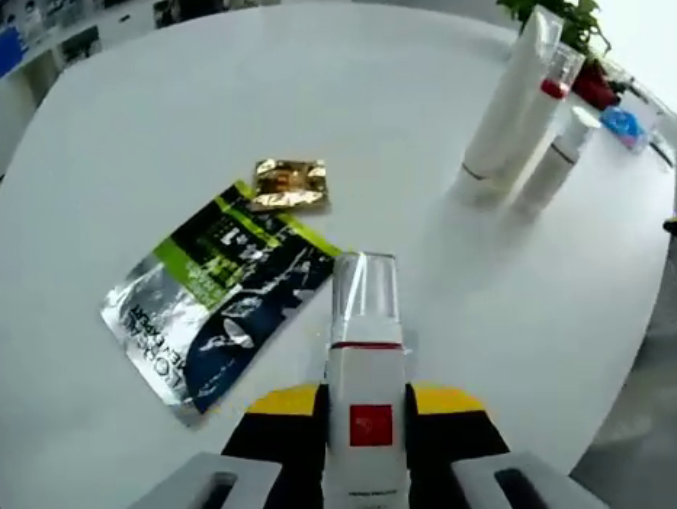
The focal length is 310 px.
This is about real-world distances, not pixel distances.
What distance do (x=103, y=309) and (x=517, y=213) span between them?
1.232 ft

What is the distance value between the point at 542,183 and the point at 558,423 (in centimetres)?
20.4

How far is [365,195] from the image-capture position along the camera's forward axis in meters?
0.259

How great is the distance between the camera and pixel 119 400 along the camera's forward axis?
0.145 metres

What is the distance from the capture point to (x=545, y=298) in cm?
21.7

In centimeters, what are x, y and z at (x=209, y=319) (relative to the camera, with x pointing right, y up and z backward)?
(-8.3, -4.2, -18.4)

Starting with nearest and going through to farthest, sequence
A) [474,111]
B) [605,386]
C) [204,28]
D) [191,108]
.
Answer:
[605,386]
[191,108]
[474,111]
[204,28]

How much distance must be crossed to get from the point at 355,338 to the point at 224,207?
17.5 centimetres

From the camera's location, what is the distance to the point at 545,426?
15.6cm

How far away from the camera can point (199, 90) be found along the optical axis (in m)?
0.352

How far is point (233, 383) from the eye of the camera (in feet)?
0.541

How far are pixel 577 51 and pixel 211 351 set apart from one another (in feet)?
3.715

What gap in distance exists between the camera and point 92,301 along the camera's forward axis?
0.583 feet

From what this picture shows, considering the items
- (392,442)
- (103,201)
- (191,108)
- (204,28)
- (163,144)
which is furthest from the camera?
(204,28)

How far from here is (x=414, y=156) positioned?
0.984ft

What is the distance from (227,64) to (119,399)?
18.86 inches

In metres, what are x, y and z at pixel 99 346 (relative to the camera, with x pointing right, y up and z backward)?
(-0.169, -0.064, -0.161)

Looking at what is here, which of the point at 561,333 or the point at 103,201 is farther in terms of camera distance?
the point at 103,201

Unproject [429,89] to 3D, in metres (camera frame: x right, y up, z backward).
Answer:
(0.136, 0.252, -0.407)

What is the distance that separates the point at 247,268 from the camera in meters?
0.207

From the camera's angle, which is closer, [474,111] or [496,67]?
[474,111]

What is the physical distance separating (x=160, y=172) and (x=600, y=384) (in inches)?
17.60

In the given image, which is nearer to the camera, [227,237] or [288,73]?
[227,237]
